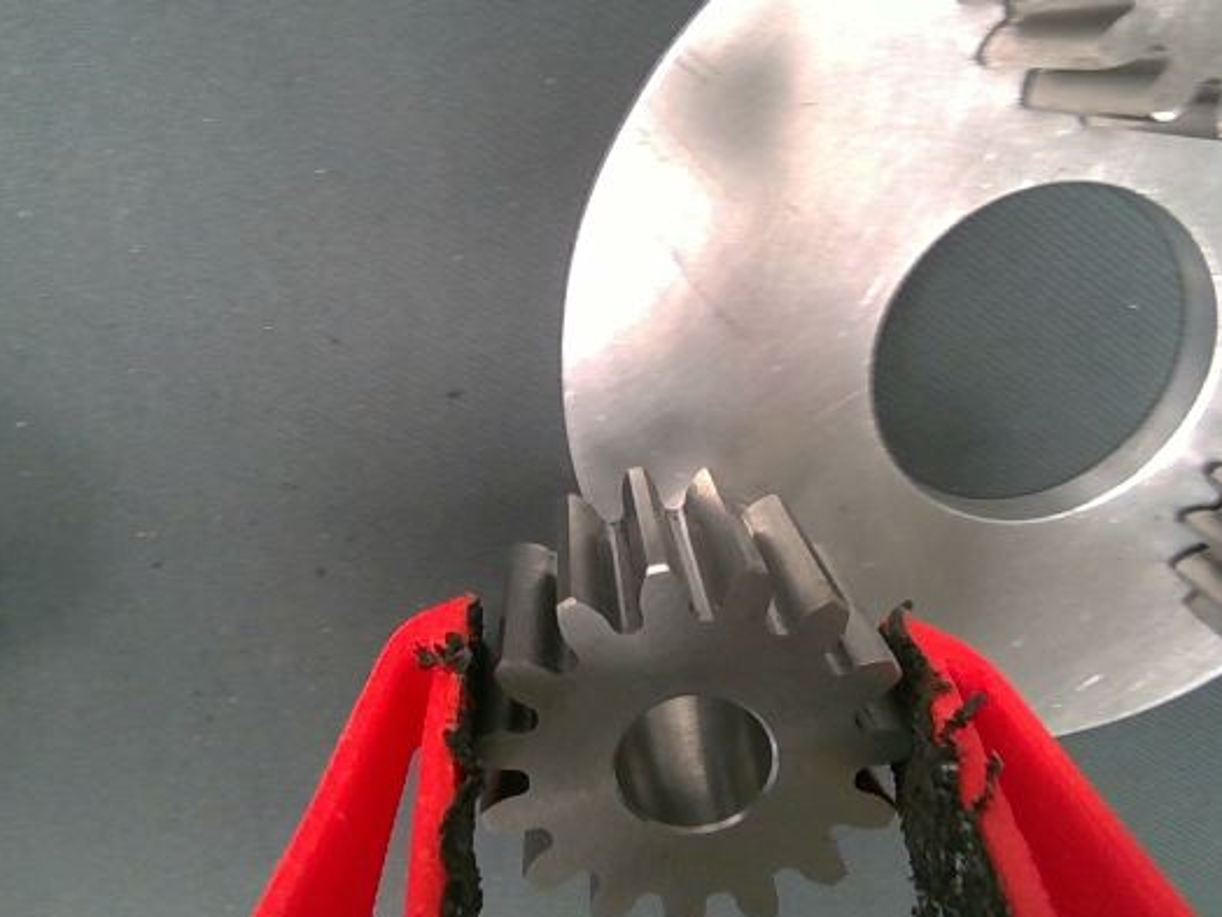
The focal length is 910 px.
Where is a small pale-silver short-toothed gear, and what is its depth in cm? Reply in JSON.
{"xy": [698, 719], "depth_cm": 9.4}
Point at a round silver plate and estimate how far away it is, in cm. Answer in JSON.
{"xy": [822, 124], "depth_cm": 11.6}
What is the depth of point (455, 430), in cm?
13.6
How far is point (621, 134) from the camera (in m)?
0.116
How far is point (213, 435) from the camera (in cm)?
13.4
